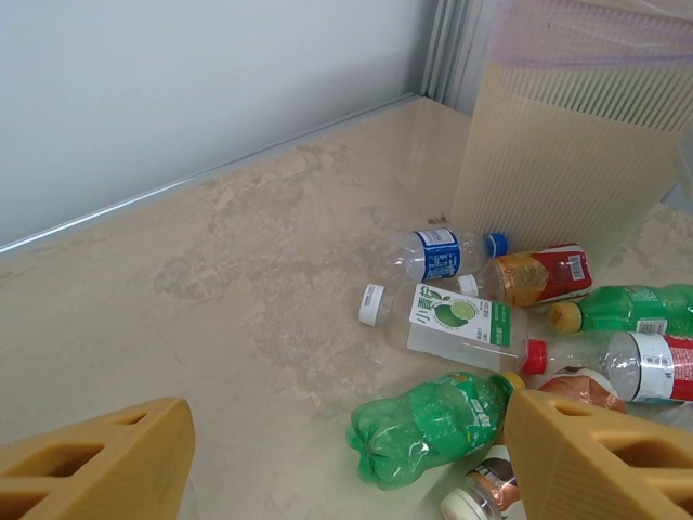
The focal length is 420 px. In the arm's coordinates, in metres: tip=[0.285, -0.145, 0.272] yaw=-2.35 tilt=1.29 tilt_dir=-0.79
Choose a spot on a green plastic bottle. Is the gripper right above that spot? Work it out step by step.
Green plastic bottle: pixel (419, 430)
Spot straight below the gripper: below the image
Offset right in the image ≈ 0.064 m
Offset up in the image ≈ 0.094 m
Image right, in the arm's axes = (cos(yaw), sin(yaw)) = (cos(-2.35), sin(-2.35)) = (-0.703, -0.711)
Image up, in the arm's axes = (-sin(yaw), cos(yaw)) = (0.711, -0.703)
Move = offset right * image right + offset up * image up = 0.064 * (-0.703, -0.711) + 0.094 * (0.711, -0.703) = (0.022, -0.112) m
Target = tip + move = (0.285, -0.145) + (0.022, -0.112) = (0.307, -0.257) m
Distance to move = sqrt(0.022^2 + (-0.112)^2) = 0.114 m
Lined up (within 0.02 m)? 0.114 >= 0.02, so no
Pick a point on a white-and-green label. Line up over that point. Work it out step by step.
White-and-green label: pixel (472, 319)
Spot straight below the gripper: below the image
Offset right in the image ≈ 0.132 m
Offset up in the image ≈ 0.212 m
Image right, in the arm's axes = (cos(yaw), sin(yaw)) = (cos(-2.35), sin(-2.35)) = (-0.703, -0.711)
Image up, in the arm's axes = (-sin(yaw), cos(yaw)) = (0.711, -0.703)
Move = offset right * image right + offset up * image up = 0.132 * (-0.703, -0.711) + 0.212 * (0.711, -0.703) = (0.058, -0.243) m
Target = tip + move = (0.285, -0.145) + (0.058, -0.243) = (0.343, -0.388) m
Distance to move = sqrt(0.058^2 + (-0.243)^2) = 0.250 m
Lined up to begin with (within 0.02 m)? 0.250 >= 0.02, so no
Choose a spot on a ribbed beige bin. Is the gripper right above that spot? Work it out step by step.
Ribbed beige bin: pixel (583, 113)
Spot straight below the gripper: below the image
Offset right in the image ≈ 0.212 m
Offset up in the image ≈ 0.315 m
Image right, in the arm's axes = (cos(yaw), sin(yaw)) = (cos(-2.35), sin(-2.35)) = (-0.703, -0.711)
Image up, in the arm's axes = (-sin(yaw), cos(yaw)) = (0.711, -0.703)
Move = offset right * image right + offset up * image up = 0.212 * (-0.703, -0.711) + 0.315 * (0.711, -0.703) = (0.075, -0.372) m
Target = tip + move = (0.285, -0.145) + (0.075, -0.372) = (0.360, -0.517) m
Distance to move = sqrt(0.075^2 + (-0.372)^2) = 0.379 m
Lined up (within 0.02 m)? 0.379 >= 0.02, so no
